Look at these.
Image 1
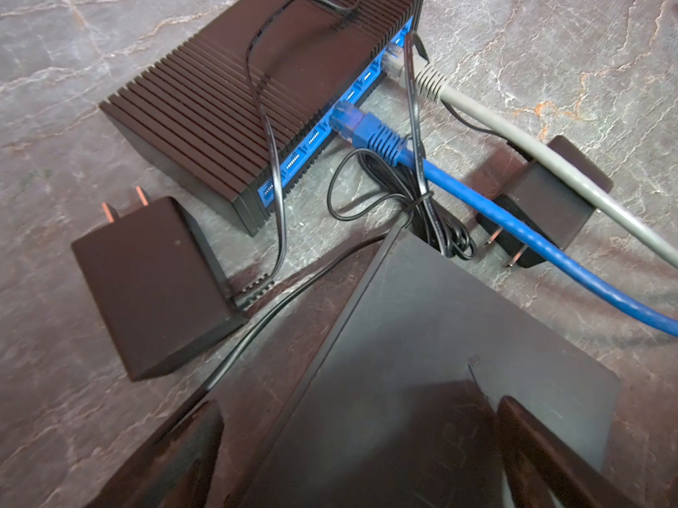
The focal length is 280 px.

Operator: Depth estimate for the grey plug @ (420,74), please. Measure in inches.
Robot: 5.4in
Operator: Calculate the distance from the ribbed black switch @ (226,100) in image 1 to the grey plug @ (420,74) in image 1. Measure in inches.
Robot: 3.6in
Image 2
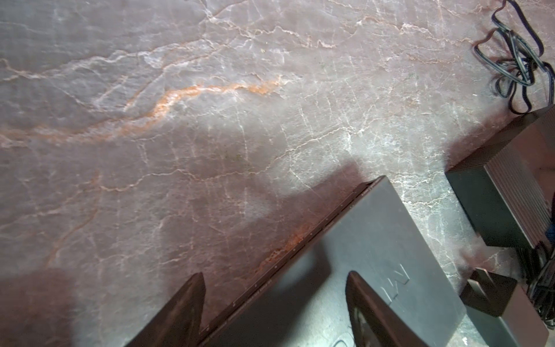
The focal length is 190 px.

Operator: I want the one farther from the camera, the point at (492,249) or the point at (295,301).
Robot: the point at (492,249)
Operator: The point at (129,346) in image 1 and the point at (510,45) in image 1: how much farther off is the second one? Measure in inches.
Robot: 3.4in
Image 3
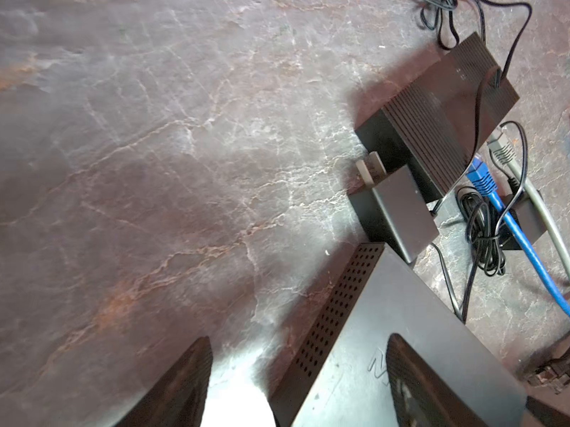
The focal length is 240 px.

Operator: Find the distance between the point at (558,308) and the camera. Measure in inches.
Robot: 9.3in
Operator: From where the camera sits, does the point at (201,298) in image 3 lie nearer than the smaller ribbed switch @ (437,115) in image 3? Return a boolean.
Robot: true
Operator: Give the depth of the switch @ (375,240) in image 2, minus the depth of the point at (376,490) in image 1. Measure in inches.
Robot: 1.3in
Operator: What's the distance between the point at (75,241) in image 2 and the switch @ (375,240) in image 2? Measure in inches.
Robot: 6.3in
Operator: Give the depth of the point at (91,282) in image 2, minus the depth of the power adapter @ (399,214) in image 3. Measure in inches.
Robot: -1.6in
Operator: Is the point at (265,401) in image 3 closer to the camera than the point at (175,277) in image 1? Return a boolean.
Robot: false
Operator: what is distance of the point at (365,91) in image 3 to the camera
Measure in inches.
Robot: 6.9in
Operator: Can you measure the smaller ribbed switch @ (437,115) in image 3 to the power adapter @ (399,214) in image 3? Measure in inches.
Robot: 3.0in
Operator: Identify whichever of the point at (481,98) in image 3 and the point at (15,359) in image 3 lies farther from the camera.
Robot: the point at (481,98) in image 3
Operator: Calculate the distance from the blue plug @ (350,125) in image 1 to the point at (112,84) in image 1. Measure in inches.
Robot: 4.7in
